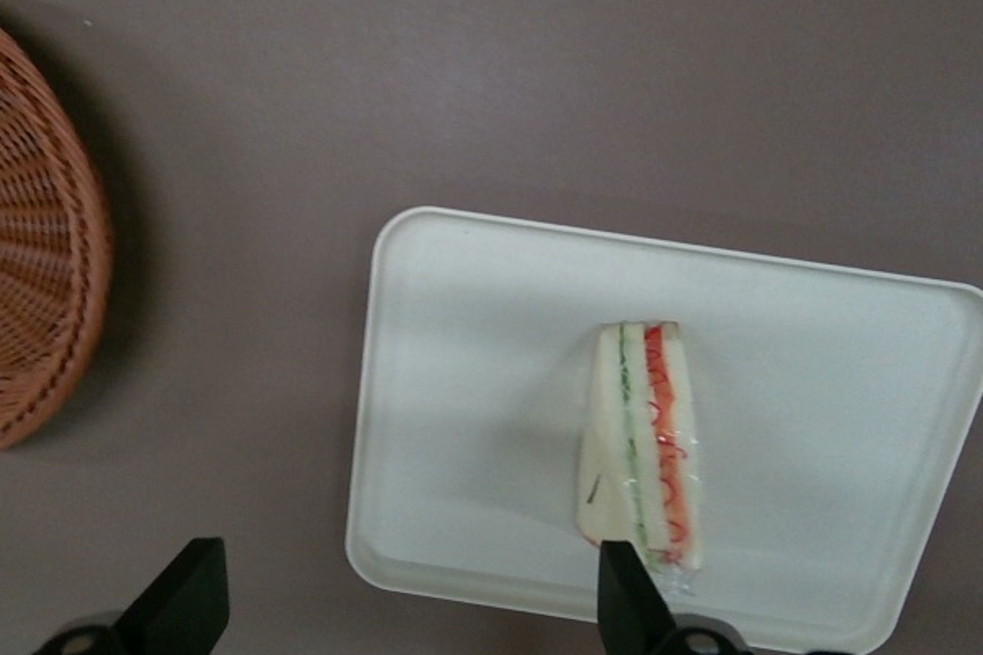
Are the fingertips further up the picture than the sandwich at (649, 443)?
No.
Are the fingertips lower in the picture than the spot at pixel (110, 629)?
No.
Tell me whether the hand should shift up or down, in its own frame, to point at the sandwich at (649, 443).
Down.
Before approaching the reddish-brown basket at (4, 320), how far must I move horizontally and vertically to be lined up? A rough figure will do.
Left by 28 centimeters; up by 3 centimeters.
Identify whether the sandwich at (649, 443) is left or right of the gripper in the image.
Right.
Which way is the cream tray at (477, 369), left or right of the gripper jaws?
Right.
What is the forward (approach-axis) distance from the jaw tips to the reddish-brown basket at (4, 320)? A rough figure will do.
25 centimeters.
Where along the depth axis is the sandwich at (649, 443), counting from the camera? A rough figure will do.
35 centimeters.
